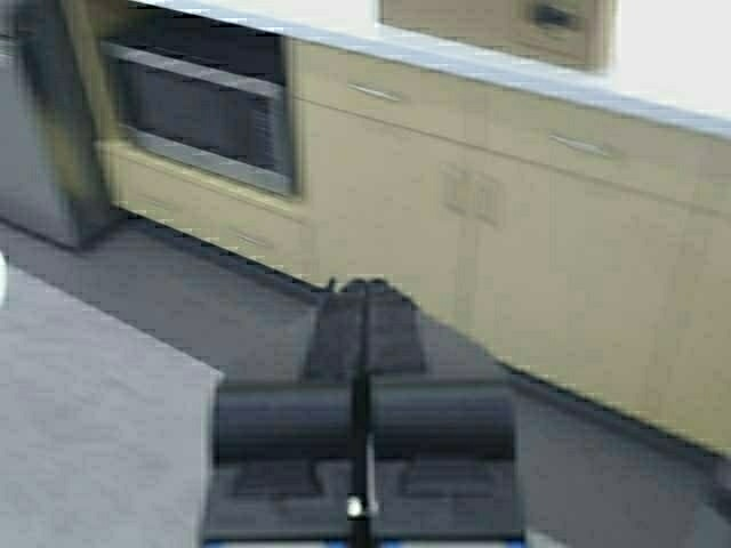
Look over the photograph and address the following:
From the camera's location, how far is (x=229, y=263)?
6.900ft

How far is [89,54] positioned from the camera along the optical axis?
72.42 inches
